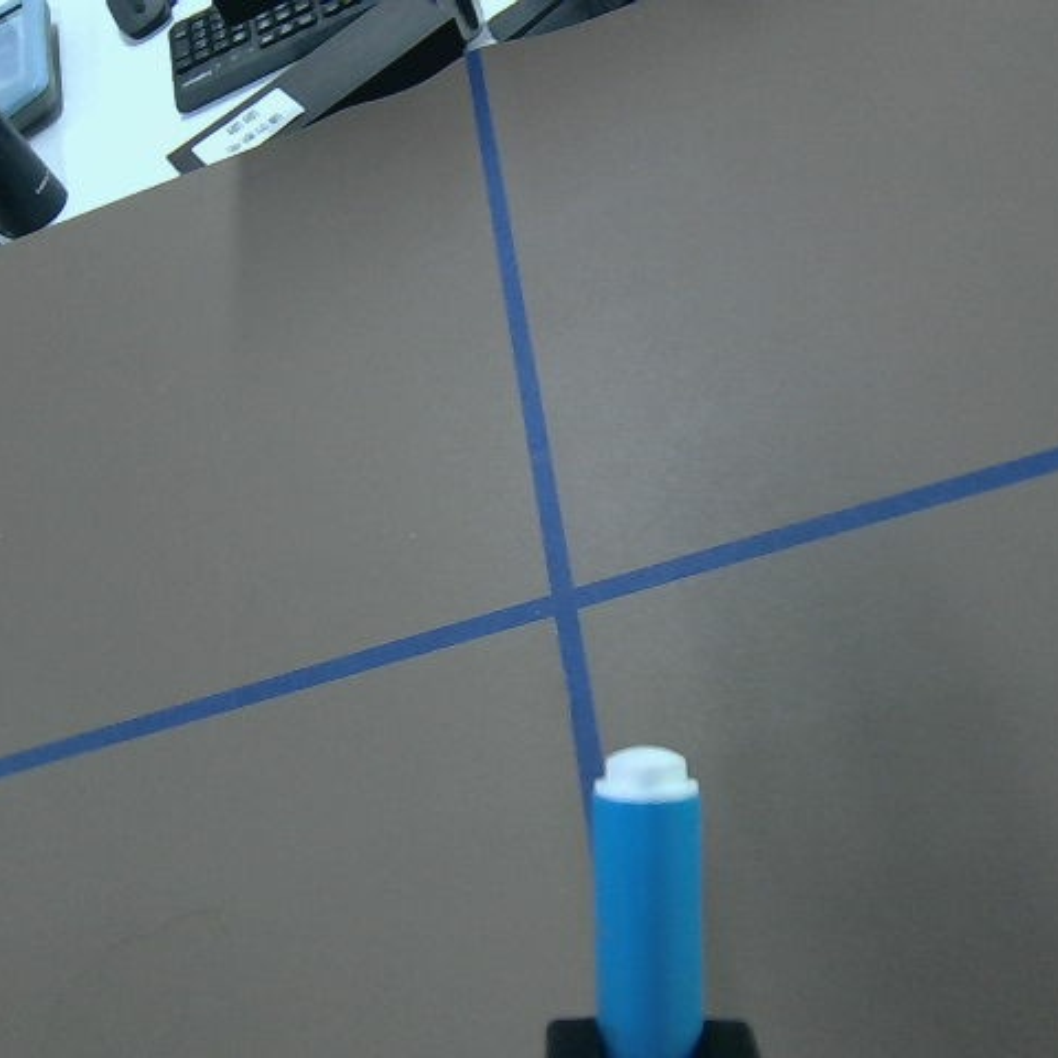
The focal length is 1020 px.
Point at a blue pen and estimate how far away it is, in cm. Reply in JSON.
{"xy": [644, 794], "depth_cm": 14.1}
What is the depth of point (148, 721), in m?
0.48
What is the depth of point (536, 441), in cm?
50.2
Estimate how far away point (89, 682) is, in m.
0.50
